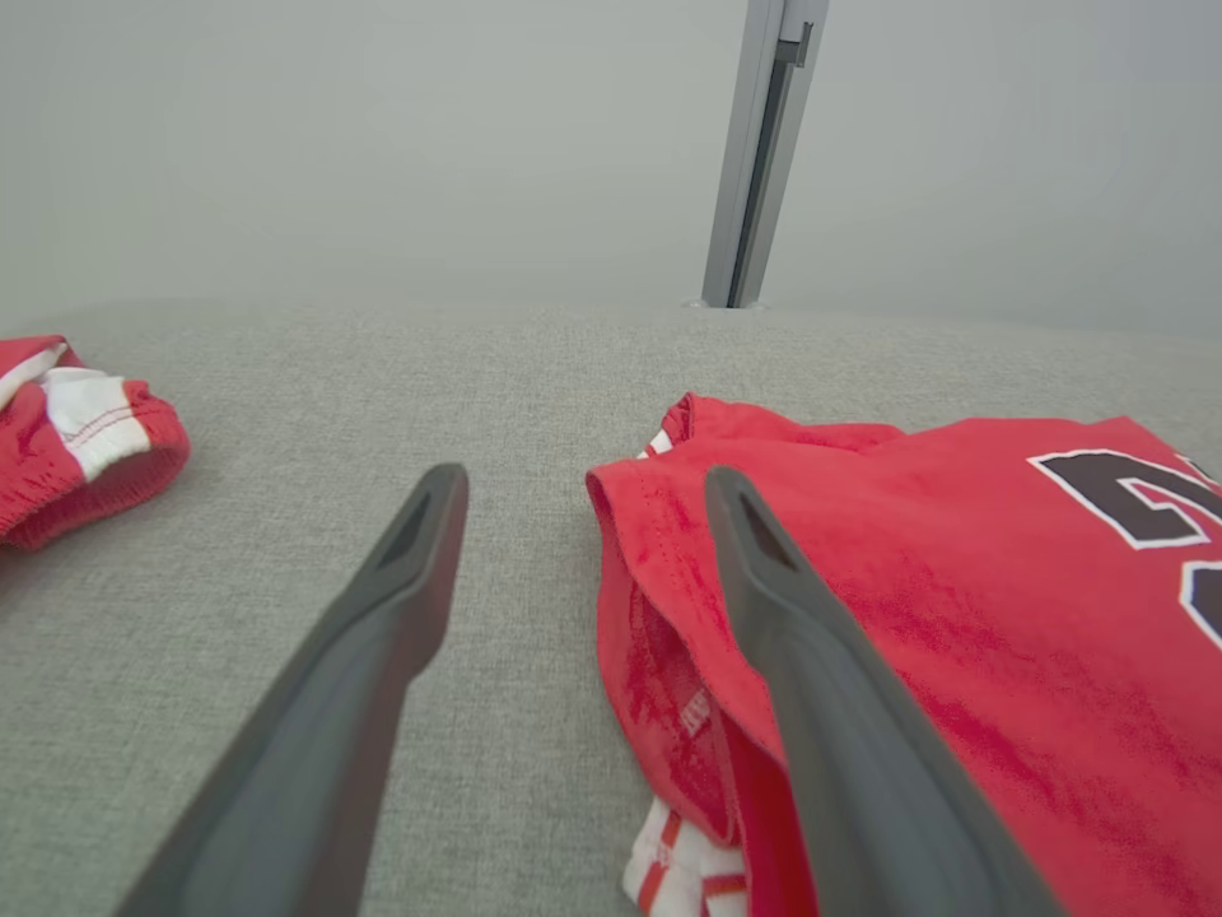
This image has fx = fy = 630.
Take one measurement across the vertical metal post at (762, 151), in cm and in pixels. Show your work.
Actual size ≈ 6.7 cm
Edge pixels: (726, 144), (792, 158)
Apparent size = √((792 − 726)² + (158 − 144)²) = 67 px
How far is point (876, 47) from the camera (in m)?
0.54
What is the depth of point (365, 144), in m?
0.58
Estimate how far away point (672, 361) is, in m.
0.32
